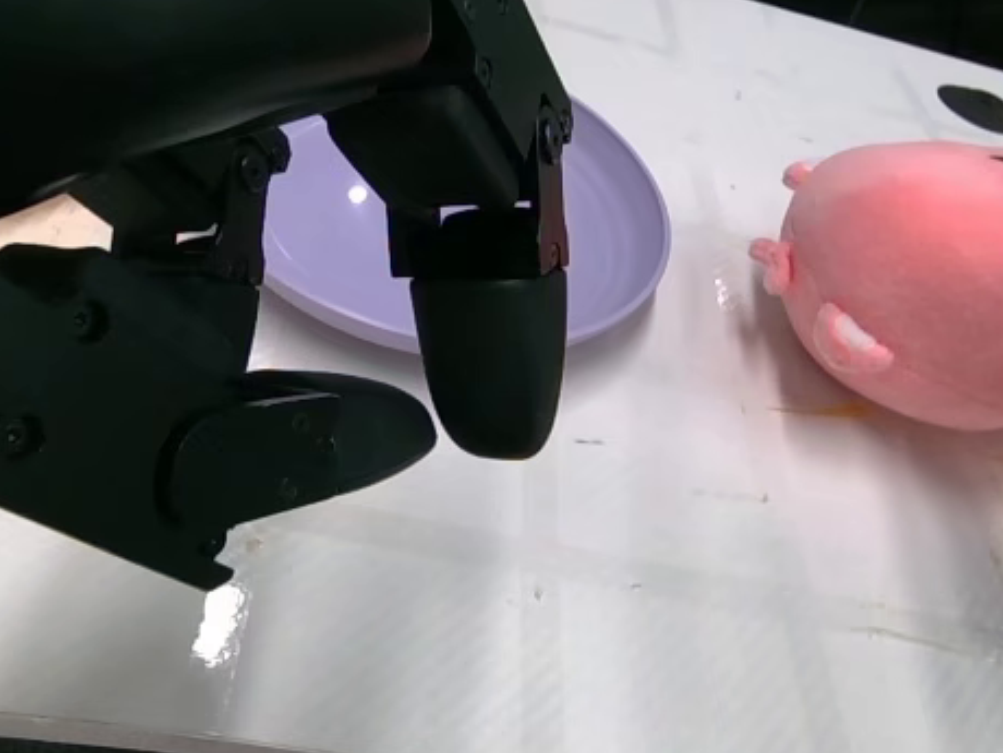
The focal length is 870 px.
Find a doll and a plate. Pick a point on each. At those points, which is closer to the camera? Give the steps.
Doll: pixel (956, 289), depth ≈ 28.7 cm
Plate: pixel (607, 221), depth ≈ 37.3 cm
Depths: 28.7 < 37.3
Closer to the camera: doll
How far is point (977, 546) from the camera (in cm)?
31.5
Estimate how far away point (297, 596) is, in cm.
23.9
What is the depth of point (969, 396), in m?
0.300
